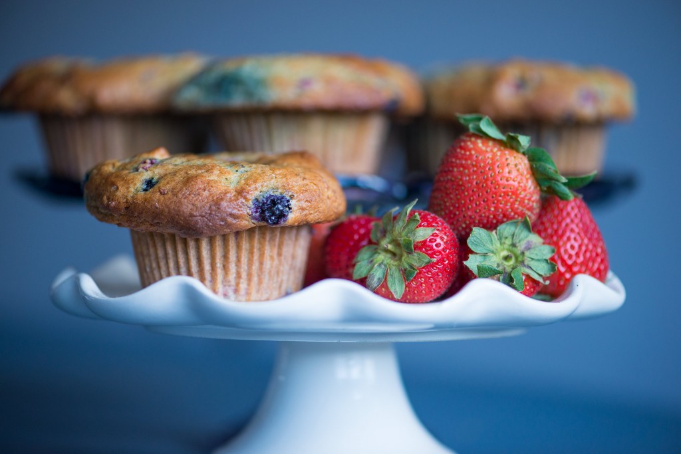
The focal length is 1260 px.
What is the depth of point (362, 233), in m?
0.417
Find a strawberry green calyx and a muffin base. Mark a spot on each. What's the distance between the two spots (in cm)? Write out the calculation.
Strawberry green calyx: at (533, 156), depth ≈ 41.3 cm
Muffin base: at (228, 260), depth ≈ 40.9 cm
Gap in the image plane ≈ 10.5 cm
Depth gap = 41.3 − 40.9 = 0.4 cm
Distance = √(gap in the image plane² + depth gap²) = √(10.5² + 0.4²) = 10.5 cm
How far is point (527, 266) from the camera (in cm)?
39.9
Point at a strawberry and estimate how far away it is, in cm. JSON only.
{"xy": [493, 178], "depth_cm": 40.8}
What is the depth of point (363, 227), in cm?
41.8
